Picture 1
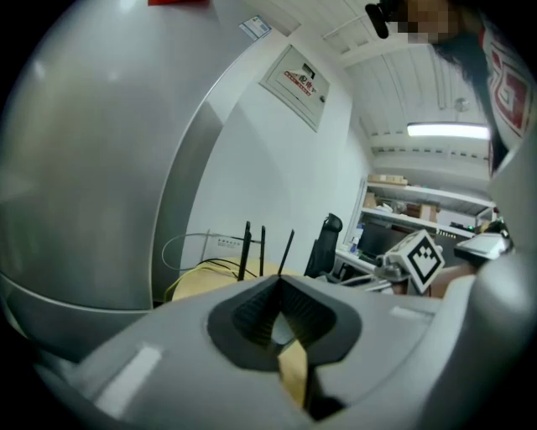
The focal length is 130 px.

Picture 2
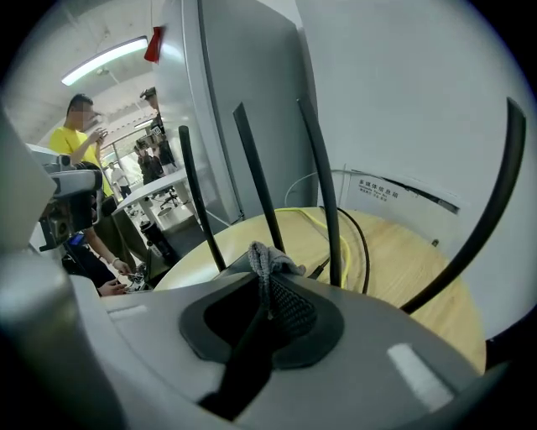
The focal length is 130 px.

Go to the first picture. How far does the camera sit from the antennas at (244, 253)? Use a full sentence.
The camera sees the antennas at (244, 253) at a depth of 22.4 centimetres.
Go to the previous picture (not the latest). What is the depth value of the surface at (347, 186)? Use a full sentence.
Looking through the camera, the surface at (347, 186) is about 152.6 centimetres away.
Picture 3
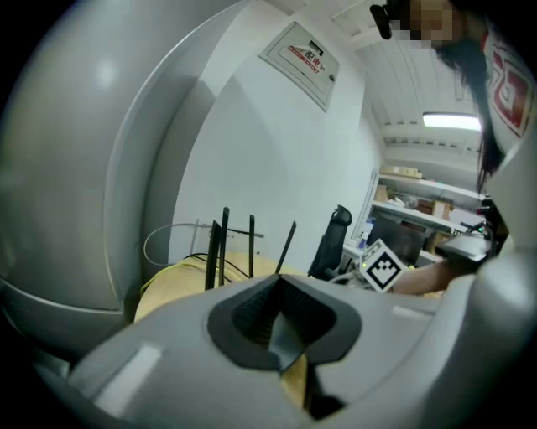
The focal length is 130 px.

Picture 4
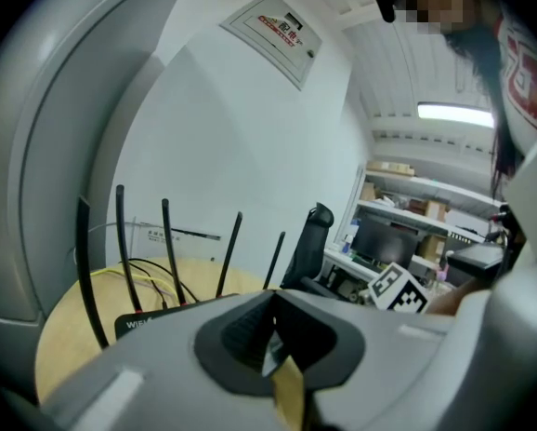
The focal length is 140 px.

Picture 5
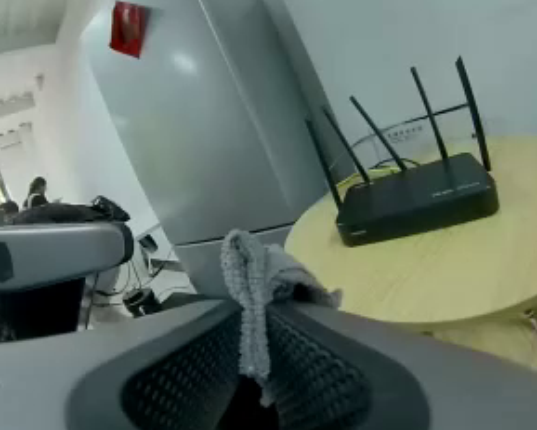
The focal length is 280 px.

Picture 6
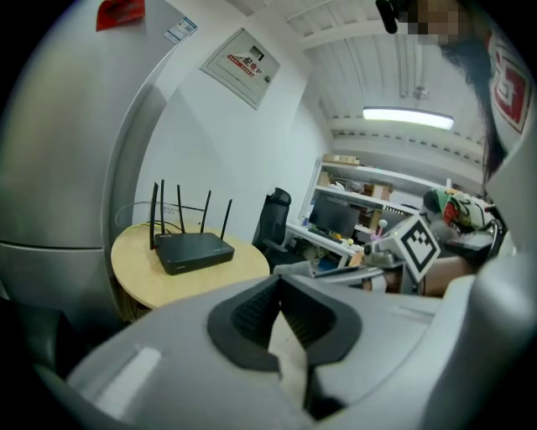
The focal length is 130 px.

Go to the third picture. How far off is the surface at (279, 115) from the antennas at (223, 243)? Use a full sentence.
The Euclidean distance from the antennas at (223, 243) to the surface at (279, 115) measures 56.8 centimetres.
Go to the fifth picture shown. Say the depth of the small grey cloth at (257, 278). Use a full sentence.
The small grey cloth at (257, 278) appears at a camera distance of 11.0 centimetres.
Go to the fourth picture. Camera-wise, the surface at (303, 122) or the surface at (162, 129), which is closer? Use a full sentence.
Looking at the surface at (303, 122) and the surface at (162, 129), the camera sits closer to the surface at (162, 129).
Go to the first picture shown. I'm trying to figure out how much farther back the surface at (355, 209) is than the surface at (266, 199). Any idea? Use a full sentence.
Taking the surface at (266, 199) as the reference, the surface at (355, 209) is farther away by 111.4 centimetres.
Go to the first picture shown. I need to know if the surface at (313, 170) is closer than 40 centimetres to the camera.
No
